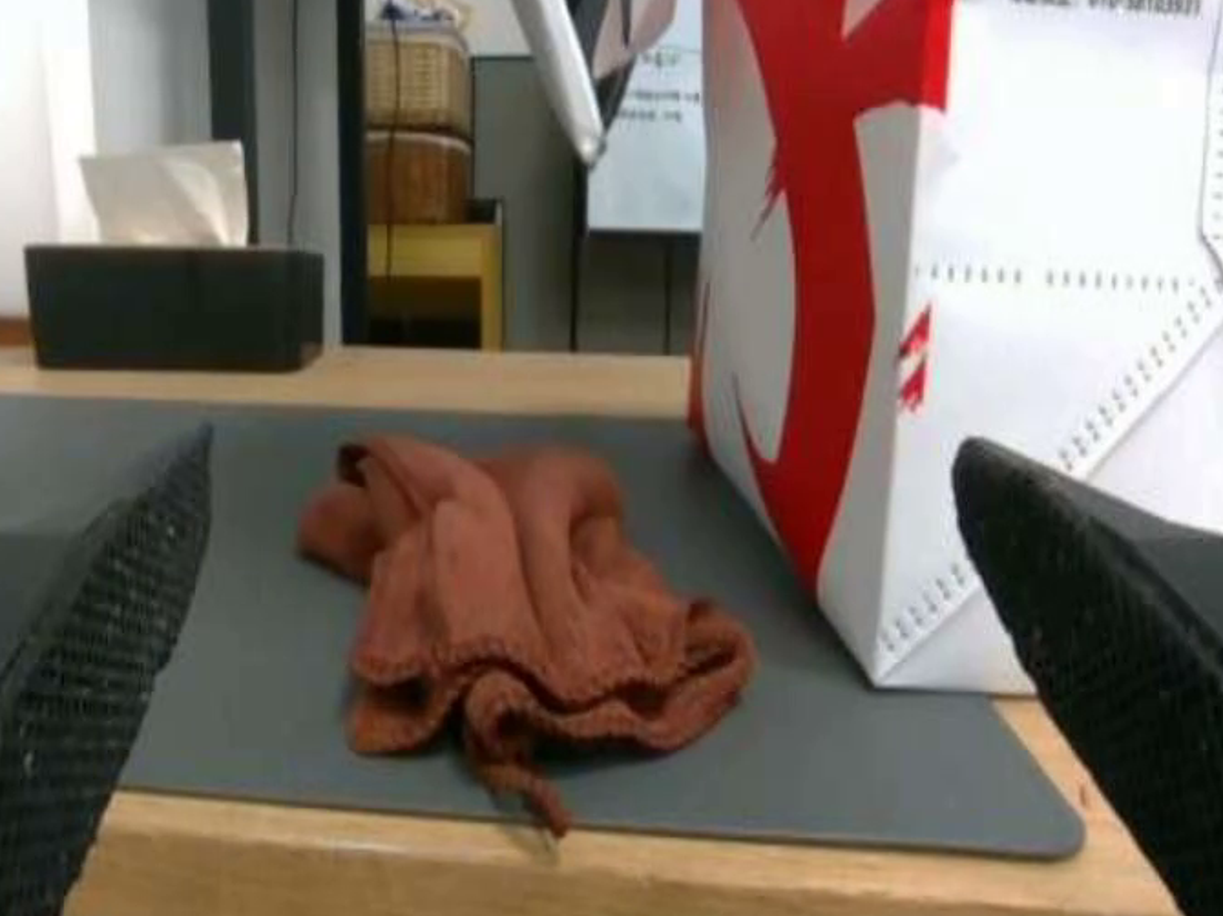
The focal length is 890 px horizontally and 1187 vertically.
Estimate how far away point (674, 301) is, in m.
2.672
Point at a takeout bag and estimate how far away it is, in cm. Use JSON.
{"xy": [1041, 15], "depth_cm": 25.4}
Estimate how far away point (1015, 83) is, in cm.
25.7
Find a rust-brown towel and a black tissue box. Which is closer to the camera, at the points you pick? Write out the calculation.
Rust-brown towel: pixel (517, 617), depth ≈ 26.0 cm
Black tissue box: pixel (115, 307), depth ≈ 77.8 cm
Compare the depths: 26.0 < 77.8
Closer to the camera: rust-brown towel
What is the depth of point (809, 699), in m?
0.287
